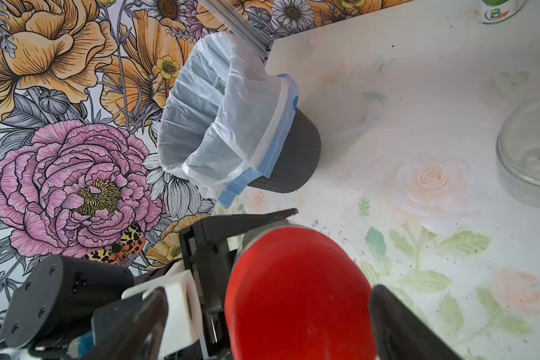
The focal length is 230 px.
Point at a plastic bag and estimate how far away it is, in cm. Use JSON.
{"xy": [230, 111], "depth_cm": 29.7}
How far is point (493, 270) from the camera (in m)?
0.284
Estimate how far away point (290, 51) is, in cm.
67.2
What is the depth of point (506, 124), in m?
0.220
